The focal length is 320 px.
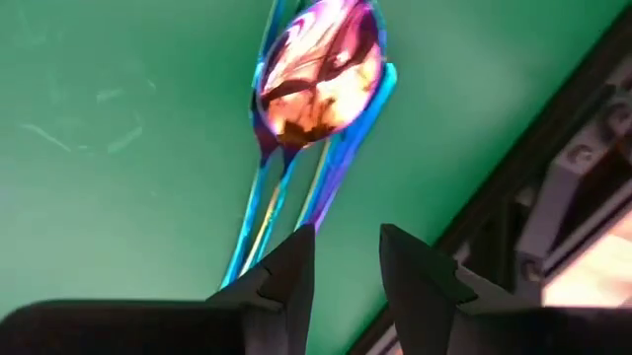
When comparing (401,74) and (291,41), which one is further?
(401,74)

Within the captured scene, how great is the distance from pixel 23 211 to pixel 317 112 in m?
0.155

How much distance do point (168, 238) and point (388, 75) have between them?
0.457 ft

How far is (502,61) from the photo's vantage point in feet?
0.452

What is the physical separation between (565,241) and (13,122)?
270 mm

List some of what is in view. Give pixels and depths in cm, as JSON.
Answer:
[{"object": "spoon bowl", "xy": [316, 73], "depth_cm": 11.9}]

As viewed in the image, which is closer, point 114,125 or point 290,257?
point 290,257

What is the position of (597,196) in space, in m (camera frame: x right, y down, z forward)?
(0.144, 0.009, 0.162)

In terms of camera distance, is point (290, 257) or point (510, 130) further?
point (510, 130)

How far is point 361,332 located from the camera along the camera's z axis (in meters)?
0.229

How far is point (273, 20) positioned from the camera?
0.403 feet

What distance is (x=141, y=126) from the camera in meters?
0.140

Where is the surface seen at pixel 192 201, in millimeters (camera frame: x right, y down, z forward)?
(-64, 11, 162)

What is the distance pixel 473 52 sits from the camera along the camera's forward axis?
135mm

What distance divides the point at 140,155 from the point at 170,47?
5.2 centimetres

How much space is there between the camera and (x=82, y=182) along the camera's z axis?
0.498ft

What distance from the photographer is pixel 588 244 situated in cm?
17.6

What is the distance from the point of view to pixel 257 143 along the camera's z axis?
0.488ft
